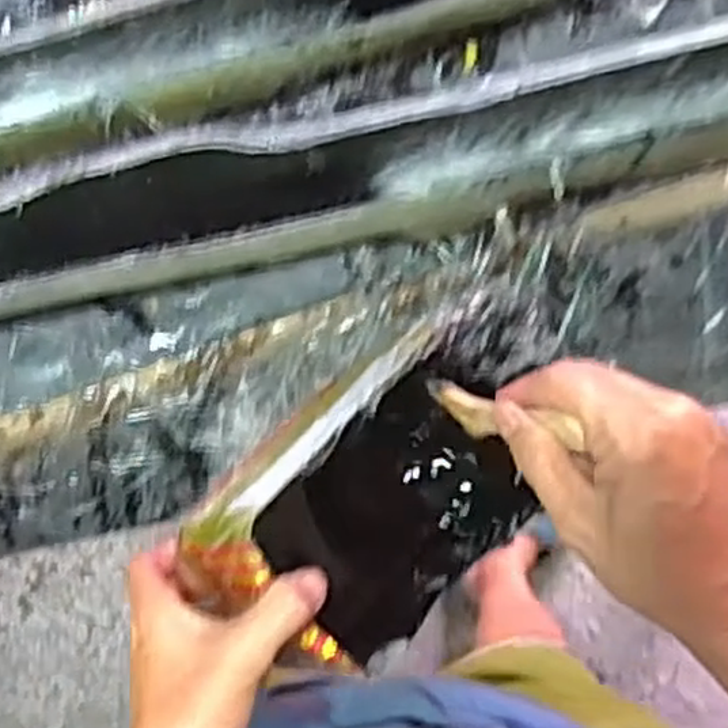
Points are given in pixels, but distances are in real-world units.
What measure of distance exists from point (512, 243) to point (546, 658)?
34.8cm

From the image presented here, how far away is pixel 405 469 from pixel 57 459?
23.1 cm

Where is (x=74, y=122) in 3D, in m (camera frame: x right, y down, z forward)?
(-0.168, -0.137, 0.550)

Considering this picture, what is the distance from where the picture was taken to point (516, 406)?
417mm

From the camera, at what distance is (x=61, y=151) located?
56.4 centimetres

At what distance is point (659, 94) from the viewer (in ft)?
1.769

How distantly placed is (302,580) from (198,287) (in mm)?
242

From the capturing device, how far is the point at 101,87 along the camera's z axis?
52.5 centimetres

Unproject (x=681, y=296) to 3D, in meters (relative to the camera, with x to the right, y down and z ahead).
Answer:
(0.183, -0.035, 0.624)

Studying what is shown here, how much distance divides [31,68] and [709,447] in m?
0.371

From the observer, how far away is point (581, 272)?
614 millimetres

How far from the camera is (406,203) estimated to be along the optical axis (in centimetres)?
53.0

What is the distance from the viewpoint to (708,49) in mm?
504

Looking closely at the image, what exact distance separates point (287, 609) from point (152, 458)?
230 mm

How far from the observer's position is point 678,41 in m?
0.497

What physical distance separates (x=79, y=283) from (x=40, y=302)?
27 millimetres

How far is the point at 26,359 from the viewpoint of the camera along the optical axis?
57.7 centimetres

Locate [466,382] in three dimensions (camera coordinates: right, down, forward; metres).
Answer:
(0.046, 0.011, 0.475)
